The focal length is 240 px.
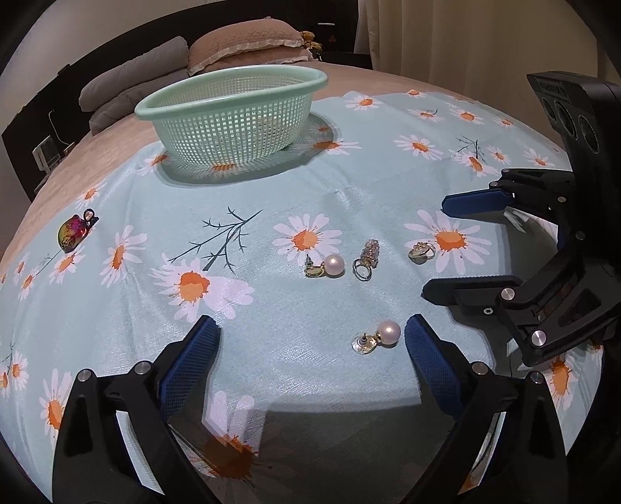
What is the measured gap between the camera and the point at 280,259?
0.14m

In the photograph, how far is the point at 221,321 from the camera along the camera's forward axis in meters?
0.11

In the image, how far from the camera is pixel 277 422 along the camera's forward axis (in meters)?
0.08

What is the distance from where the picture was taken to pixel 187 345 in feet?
0.26

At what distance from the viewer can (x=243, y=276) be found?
0.13m

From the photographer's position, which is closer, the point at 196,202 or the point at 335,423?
the point at 335,423

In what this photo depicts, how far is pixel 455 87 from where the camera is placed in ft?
2.91

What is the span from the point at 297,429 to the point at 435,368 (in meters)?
0.06

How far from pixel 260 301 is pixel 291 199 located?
0.267 feet

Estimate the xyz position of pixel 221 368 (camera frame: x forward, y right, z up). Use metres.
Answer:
(0.092, -0.039, -0.051)

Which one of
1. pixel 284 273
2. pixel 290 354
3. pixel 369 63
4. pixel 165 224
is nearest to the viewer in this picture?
pixel 290 354

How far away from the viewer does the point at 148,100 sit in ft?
0.58

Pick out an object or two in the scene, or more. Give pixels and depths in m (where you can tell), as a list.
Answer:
- green mesh basket (232, 113)
- crystal ring (367, 257)
- iridescent pendant (73, 229)
- pearl earring (378, 336): 0.100 m
- daisy-print cloth (349, 202): 0.166 m
- gold ring (420, 251)

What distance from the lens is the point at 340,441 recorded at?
71 mm

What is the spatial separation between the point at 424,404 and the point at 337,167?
184 millimetres

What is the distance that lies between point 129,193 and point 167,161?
57 millimetres

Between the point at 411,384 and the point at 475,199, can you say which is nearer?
the point at 411,384

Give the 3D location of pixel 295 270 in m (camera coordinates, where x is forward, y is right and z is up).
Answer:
(0.130, -0.008, -0.009)
